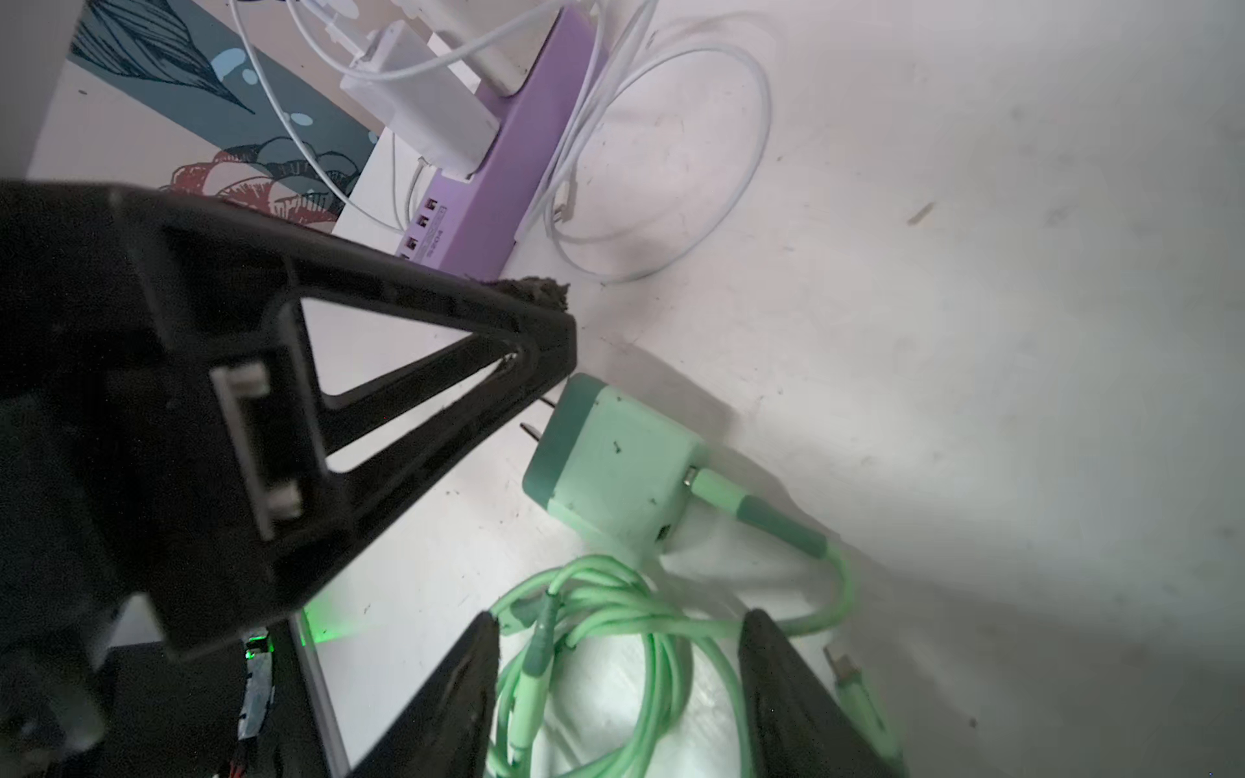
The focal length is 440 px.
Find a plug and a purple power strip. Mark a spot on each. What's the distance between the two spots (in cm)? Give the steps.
Plug: pixel (616, 455), depth ~ 12.4 cm
Purple power strip: pixel (460, 233), depth ~ 20.9 cm
Difference across the image ~ 11.5 cm
Depth difference = 20.9 - 12.4 = 8.5 cm
Distance = sqrt(difference across the image**2 + depth difference**2) = sqrt(11.5**2 + 8.5**2) = 14.3 cm
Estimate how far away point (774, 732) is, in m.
0.077
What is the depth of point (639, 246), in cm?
18.1
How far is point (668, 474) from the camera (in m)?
0.119
